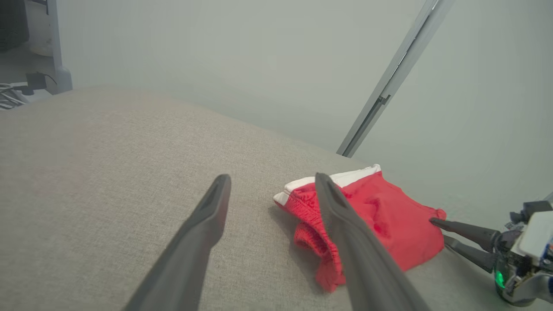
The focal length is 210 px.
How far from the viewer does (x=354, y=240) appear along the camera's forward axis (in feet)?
0.223

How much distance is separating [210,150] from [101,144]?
0.419 feet

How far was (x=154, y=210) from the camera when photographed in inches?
7.85

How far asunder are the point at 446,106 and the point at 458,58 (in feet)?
0.503

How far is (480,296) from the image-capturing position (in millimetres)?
253

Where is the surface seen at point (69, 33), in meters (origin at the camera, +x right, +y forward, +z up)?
(-0.589, 0.574, 0.378)

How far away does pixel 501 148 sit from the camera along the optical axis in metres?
0.779

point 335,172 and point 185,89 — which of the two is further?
point 185,89

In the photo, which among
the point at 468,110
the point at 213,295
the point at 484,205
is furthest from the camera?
the point at 484,205

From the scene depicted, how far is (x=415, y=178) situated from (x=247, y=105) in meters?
0.732

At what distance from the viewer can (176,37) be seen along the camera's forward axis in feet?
1.942

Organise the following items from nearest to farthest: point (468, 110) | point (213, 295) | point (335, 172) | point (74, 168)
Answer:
point (213, 295)
point (74, 168)
point (335, 172)
point (468, 110)

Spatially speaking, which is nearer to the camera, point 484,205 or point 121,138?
point 121,138

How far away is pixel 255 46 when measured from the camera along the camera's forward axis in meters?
0.610

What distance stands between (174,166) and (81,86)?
691 mm

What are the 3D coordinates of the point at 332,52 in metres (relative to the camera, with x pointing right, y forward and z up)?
(0.170, 0.624, 0.336)

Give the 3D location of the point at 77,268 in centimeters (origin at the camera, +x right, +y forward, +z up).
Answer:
(-14.1, 14.5, -7.4)

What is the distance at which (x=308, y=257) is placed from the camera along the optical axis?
0.703 ft

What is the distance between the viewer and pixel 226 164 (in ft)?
0.950

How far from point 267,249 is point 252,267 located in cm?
2.4

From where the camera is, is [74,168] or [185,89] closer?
[74,168]

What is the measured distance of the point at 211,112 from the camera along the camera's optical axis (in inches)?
17.35

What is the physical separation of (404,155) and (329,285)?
2.572 feet
